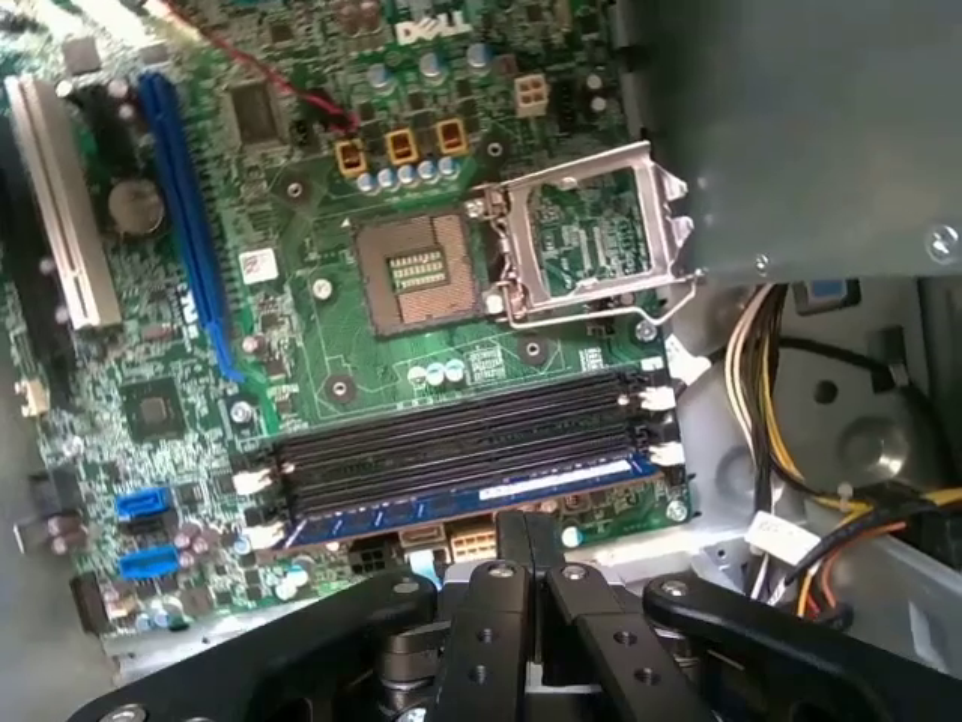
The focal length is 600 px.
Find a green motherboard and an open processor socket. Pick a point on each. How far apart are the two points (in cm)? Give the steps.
Green motherboard: pixel (316, 376), depth ≈ 22.4 cm
Open processor socket: pixel (414, 269), depth ≈ 22.0 cm
Gap in the image plane ≈ 5.4 cm
Depth gap = 22.4 - 22.0 = 0.4 cm
Total distance = √(gap in the image plane² + depth gap²) = √(5.4² + 0.4²) = 5.4 cm
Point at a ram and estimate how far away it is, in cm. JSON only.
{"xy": [451, 504], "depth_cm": 20.6}
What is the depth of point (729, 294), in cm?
23.2
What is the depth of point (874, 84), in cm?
10.3
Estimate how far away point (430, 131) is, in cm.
21.3
